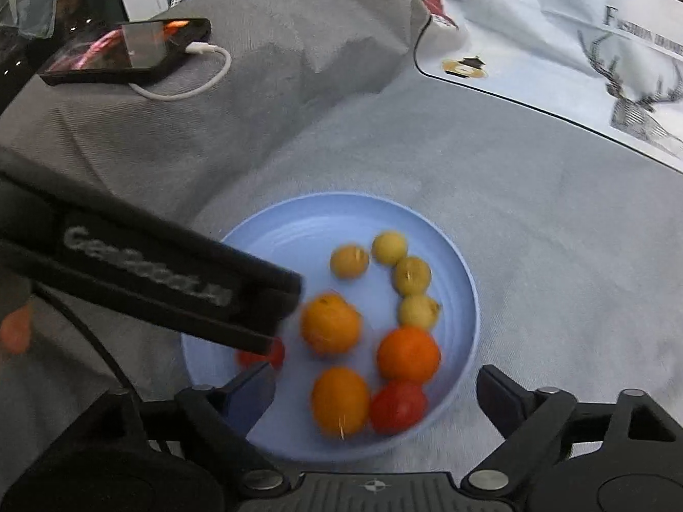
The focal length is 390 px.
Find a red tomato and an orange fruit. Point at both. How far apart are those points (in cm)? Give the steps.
Red tomato: at (399, 405), depth: about 19.8 cm
Orange fruit: at (407, 352), depth: about 21.9 cm
Difference in the image plane: about 2.6 cm
Depth difference = 21.9 - 19.8 = 2.1 cm
Straight-line distance = sqrt(difference in the image plane^2 + depth difference^2) = sqrt(2.6^2 + 2.1^2) = 3.3 cm
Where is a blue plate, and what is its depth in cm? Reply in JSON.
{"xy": [296, 234], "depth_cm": 28.9}
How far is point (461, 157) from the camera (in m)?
0.347
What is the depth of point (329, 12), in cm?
29.0
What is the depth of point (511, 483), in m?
0.056
